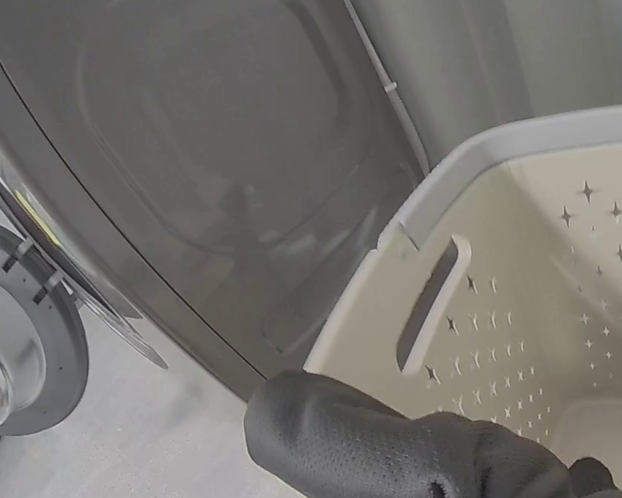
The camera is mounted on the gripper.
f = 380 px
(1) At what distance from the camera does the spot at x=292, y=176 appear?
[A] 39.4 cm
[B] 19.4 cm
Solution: A
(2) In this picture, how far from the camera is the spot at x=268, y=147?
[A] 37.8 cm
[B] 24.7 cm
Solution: A
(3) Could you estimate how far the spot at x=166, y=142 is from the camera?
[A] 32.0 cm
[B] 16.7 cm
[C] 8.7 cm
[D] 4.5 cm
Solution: A
